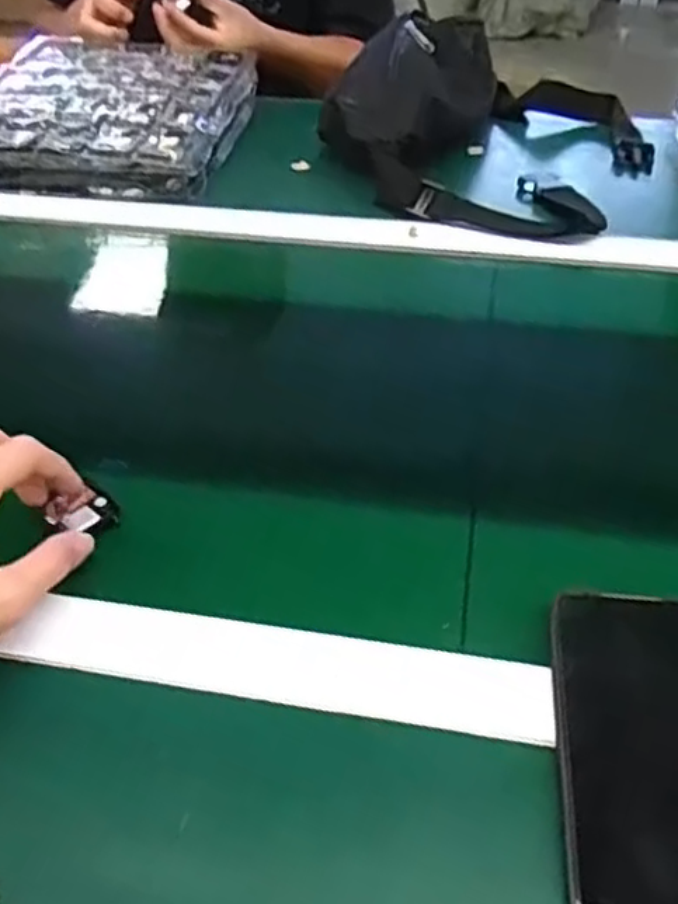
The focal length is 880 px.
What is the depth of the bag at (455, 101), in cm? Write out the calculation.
Opposite edges: (337, 81), (606, 228)
Actual size: about 29.8 cm
Size in the image = sqrt((606 - 337)^2 + (228 - 81)^2) = 307 px
Depth = focal length * actual size / size in the image = 880 * 29.8 / 307 = 85.4 cm
